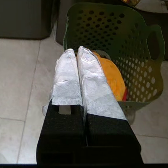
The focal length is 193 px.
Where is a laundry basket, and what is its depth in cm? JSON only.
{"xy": [130, 52], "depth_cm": 73.7}
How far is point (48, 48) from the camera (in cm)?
95.5
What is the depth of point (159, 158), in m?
0.715
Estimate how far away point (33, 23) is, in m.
0.875
